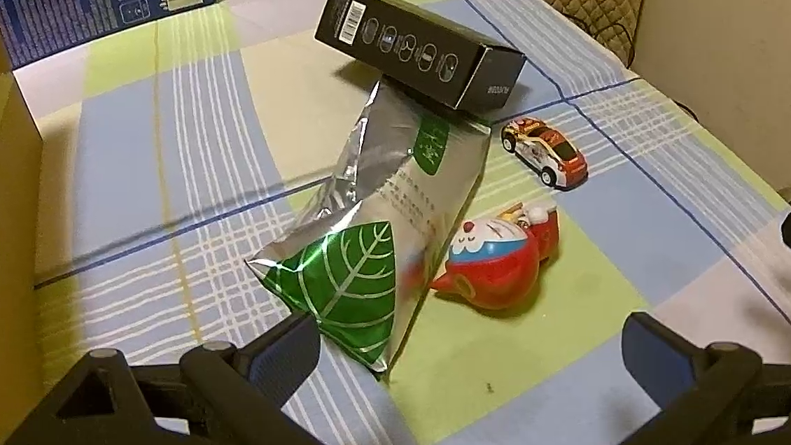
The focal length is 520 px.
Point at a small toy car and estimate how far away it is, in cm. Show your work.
Pixel: (547, 161)
Edges: (510, 122), (582, 183)
Size in pixels = sqrt((582 - 510)**2 + (183 - 122)**2) = 94 px
Actual size ~ 6.3 cm
Distance = focal length * actual size / size in pixels = 520 * 6.3 / 94 = 34.9 cm
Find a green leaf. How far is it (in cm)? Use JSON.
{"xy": [375, 231], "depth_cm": 24.5}
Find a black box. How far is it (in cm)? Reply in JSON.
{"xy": [421, 53], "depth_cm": 31.3}
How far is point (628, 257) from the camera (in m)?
0.299
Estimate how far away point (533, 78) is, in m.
0.411
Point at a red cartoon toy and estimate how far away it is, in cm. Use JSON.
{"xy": [498, 263], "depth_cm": 23.8}
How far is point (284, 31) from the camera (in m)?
0.419
